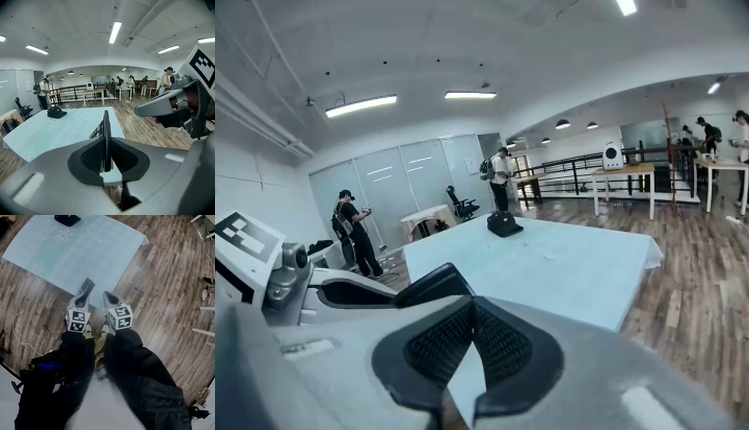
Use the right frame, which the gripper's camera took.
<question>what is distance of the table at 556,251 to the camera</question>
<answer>1.9ft</answer>
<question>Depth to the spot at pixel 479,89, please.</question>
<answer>11.7ft</answer>
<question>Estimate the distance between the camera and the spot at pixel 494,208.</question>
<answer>14.8ft</answer>
